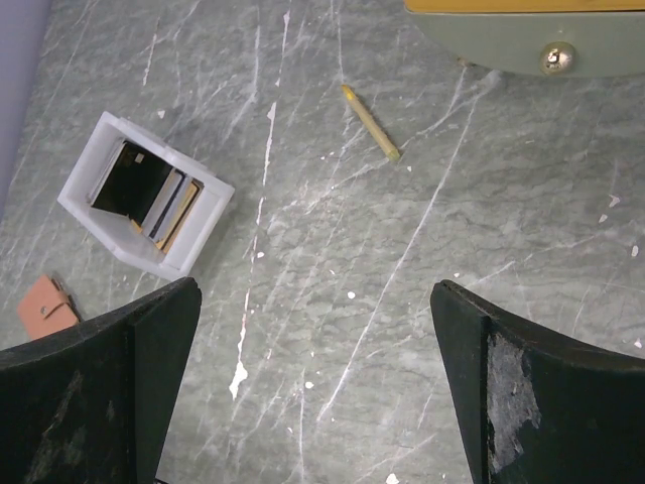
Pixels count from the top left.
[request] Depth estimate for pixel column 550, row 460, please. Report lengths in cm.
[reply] 7.3
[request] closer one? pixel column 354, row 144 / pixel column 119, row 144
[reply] pixel column 354, row 144
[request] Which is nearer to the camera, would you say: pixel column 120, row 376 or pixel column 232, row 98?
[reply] pixel column 120, row 376
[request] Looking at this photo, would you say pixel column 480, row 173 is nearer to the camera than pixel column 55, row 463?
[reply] Nope.
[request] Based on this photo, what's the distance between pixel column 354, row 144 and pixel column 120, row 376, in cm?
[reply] 34.1
